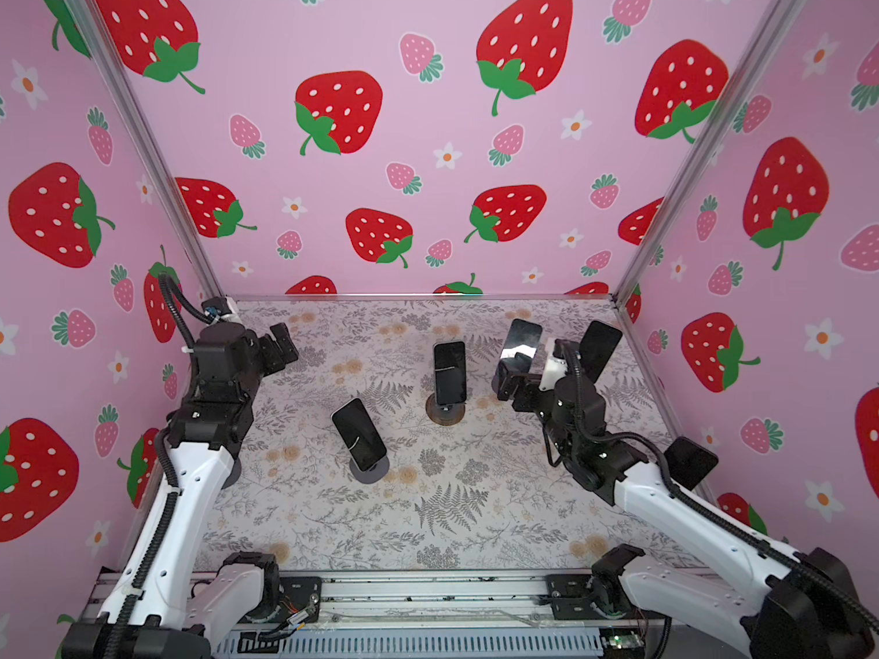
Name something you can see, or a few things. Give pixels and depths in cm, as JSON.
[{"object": "grey stand", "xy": [370, 475], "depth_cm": 89.9}, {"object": "black phone centre wood stand", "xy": [450, 359], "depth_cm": 90.9}]
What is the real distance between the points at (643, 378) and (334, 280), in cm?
86.9
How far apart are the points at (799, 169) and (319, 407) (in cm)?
101.8
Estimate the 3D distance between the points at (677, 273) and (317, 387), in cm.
92.4
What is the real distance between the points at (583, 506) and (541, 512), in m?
0.09
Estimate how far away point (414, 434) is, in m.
0.96
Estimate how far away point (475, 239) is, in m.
1.13
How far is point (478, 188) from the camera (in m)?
1.01
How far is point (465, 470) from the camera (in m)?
0.91
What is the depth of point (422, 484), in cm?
89.2
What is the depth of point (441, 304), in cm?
122.0
